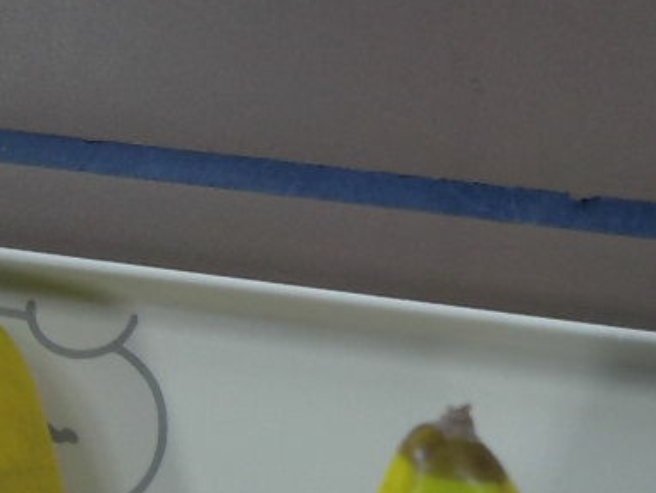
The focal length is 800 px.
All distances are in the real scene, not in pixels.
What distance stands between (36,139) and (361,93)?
0.094 metres

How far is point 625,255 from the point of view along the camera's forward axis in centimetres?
19.9

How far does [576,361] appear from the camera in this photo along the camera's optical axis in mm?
192

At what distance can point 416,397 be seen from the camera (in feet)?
0.649

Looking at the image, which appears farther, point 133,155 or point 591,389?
point 133,155

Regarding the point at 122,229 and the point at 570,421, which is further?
the point at 122,229

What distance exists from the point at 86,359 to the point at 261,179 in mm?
66

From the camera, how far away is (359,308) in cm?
19.8

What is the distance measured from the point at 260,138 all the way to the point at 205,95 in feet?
0.069

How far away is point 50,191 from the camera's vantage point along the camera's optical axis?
0.748 ft

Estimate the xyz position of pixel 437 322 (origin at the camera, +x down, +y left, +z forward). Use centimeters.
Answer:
(1.9, -2.7, 19.6)

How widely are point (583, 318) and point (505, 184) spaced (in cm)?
4.0

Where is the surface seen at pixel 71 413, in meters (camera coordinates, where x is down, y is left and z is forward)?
(0.043, 0.066, 0.212)

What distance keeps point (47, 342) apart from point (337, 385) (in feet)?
0.258

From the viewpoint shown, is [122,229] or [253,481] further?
[122,229]

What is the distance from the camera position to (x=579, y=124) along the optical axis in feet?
0.685

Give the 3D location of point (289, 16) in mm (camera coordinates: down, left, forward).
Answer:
(-66, 11, 229)

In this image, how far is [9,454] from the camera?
186mm

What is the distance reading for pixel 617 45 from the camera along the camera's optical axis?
212 millimetres

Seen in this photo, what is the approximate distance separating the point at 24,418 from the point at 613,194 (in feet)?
0.509

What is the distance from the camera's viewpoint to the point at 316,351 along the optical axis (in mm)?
204
